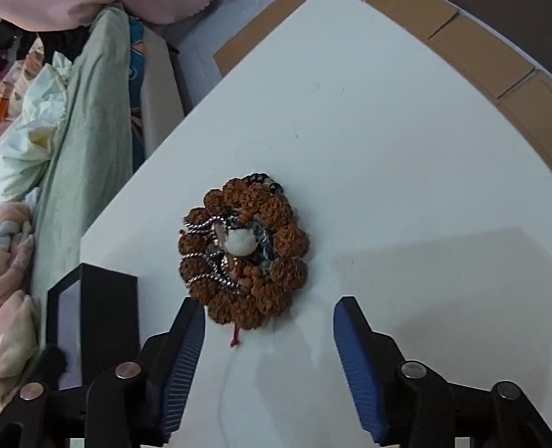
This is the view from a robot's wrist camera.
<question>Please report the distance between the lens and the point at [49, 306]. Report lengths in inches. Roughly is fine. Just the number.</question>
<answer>11</answer>
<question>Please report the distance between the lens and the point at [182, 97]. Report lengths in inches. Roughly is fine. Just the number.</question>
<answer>46</answer>
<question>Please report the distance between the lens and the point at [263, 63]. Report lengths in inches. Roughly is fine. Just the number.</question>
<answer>10</answer>
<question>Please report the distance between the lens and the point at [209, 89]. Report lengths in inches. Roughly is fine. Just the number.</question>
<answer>44</answer>
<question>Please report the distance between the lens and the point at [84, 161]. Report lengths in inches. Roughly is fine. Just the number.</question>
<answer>21</answer>
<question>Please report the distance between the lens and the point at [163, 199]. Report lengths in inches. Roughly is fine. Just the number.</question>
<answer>12</answer>
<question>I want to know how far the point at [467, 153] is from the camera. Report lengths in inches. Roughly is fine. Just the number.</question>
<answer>5</answer>
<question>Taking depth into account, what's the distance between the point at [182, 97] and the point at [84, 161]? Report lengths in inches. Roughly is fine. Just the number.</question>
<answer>29</answer>
